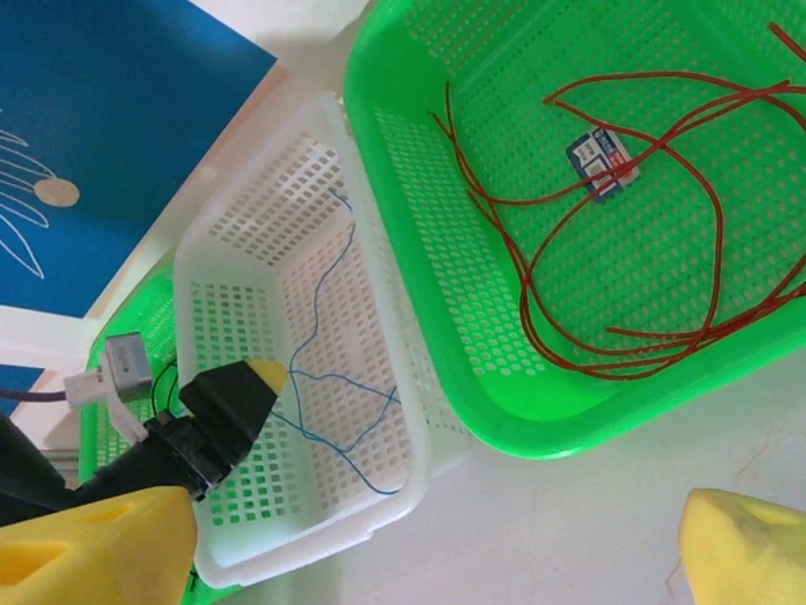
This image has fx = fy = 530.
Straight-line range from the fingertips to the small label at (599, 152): 340 millimeters.
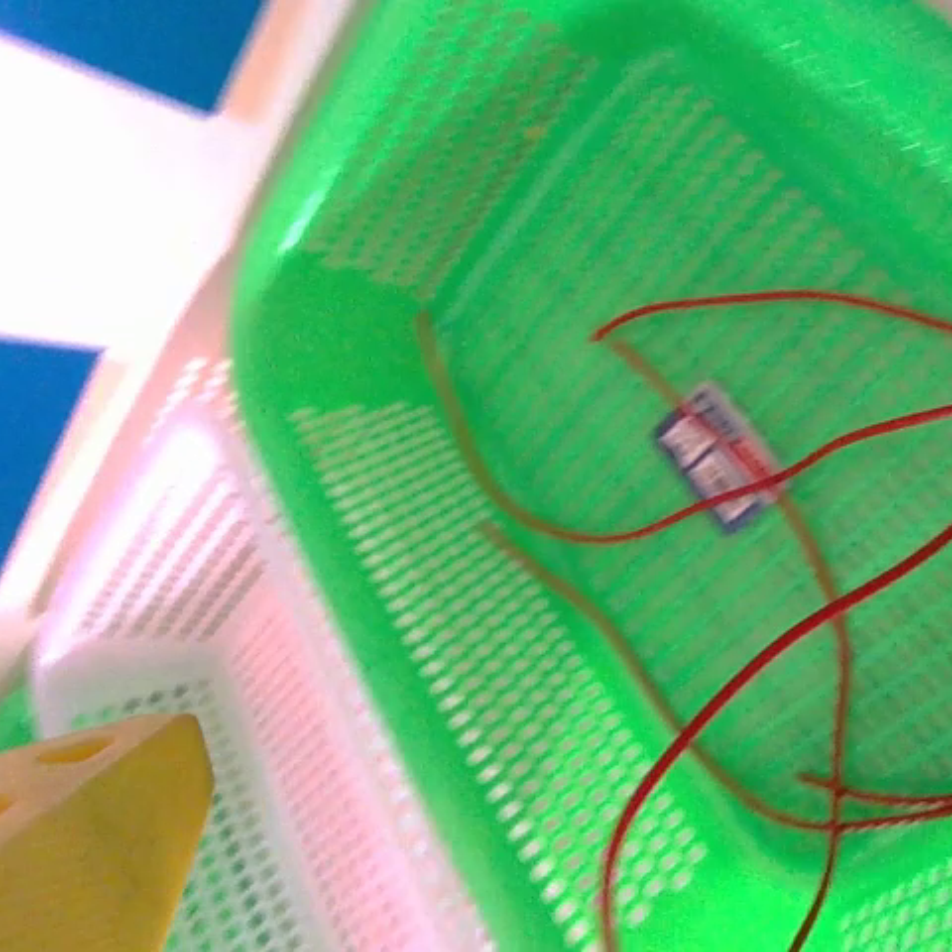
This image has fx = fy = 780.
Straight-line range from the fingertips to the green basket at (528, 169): 310 millimeters.
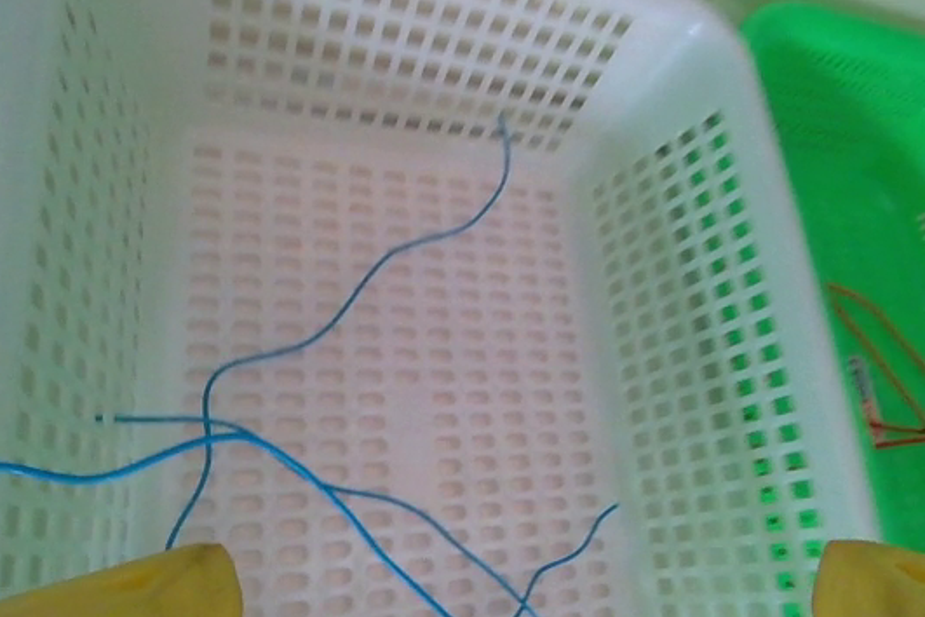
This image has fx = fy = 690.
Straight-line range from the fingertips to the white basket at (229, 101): 253 millimeters.
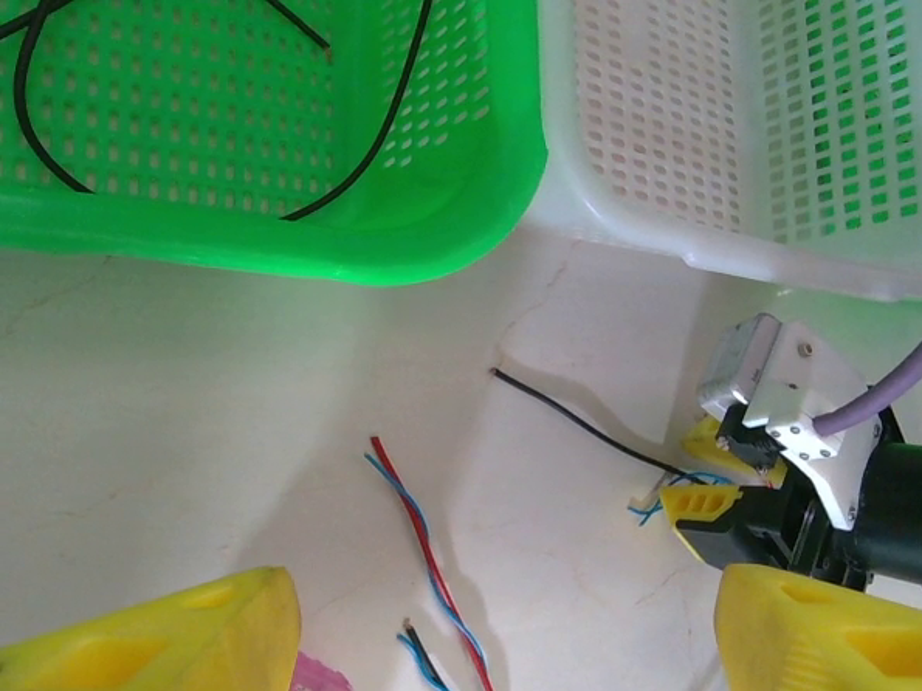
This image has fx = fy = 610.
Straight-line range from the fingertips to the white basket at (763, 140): 389 millimeters.
